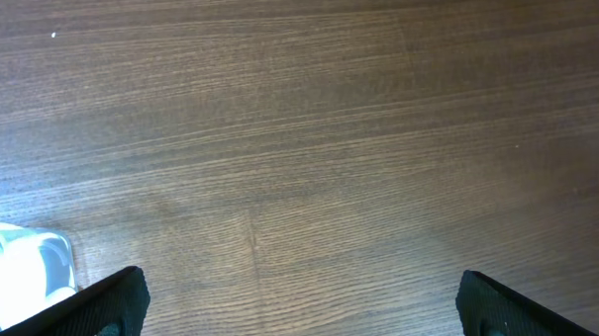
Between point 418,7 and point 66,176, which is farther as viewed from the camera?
point 418,7

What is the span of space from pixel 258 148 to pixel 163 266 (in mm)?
118

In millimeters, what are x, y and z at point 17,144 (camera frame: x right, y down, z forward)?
(-223, -18, 253)

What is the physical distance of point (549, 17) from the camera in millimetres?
316

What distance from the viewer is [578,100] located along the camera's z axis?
30.3 cm

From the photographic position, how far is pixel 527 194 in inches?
11.14

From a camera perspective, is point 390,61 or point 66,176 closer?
point 66,176

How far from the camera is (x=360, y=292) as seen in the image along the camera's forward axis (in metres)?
0.257

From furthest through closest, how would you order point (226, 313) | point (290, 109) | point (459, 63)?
point (459, 63) > point (290, 109) > point (226, 313)

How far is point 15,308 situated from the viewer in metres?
0.223

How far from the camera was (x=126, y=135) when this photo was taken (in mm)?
261

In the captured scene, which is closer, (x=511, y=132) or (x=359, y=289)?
(x=359, y=289)

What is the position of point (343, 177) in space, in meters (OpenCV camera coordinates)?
(0.037, 0.008, 0.271)

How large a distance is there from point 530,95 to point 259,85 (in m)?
0.254

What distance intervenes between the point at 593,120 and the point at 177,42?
39.2 centimetres

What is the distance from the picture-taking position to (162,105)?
0.879ft

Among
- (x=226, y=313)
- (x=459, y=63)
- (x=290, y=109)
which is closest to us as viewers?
(x=226, y=313)

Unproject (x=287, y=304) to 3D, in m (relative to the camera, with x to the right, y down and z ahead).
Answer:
(-0.009, 0.107, 0.251)

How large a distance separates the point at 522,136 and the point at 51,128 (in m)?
0.406

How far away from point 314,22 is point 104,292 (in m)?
0.278

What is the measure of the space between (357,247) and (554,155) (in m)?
0.205

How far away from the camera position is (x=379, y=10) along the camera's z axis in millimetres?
300

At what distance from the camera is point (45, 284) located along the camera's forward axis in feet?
0.744
